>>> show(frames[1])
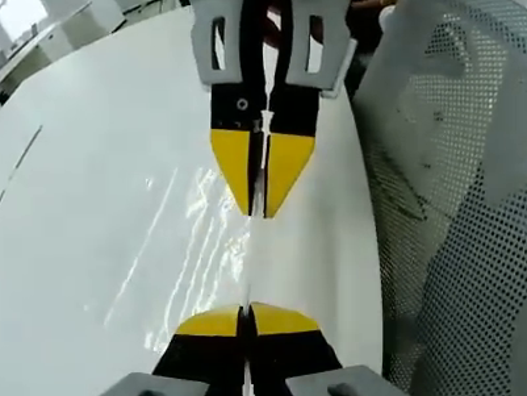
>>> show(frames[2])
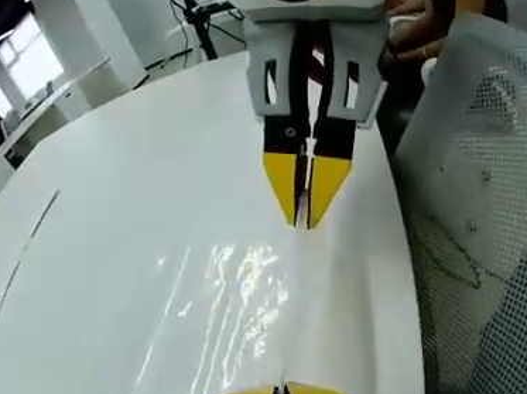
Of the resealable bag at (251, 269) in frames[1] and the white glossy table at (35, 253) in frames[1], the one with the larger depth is the white glossy table.
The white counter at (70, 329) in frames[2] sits 25.1 centimeters from the camera.
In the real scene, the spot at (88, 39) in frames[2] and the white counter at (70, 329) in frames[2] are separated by 476.9 centimeters, point to point.
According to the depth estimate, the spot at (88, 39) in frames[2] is 347.0 centimeters from the camera.
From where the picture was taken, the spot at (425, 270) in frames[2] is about 20.6 centimeters away.
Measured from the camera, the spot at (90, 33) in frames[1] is 283.0 centimeters away.
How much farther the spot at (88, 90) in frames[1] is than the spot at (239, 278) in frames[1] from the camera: 26.3 centimeters.
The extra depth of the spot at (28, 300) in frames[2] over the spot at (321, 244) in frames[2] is 7.5 centimeters.
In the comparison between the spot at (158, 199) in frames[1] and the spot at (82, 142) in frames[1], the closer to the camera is the spot at (158, 199) in frames[1].
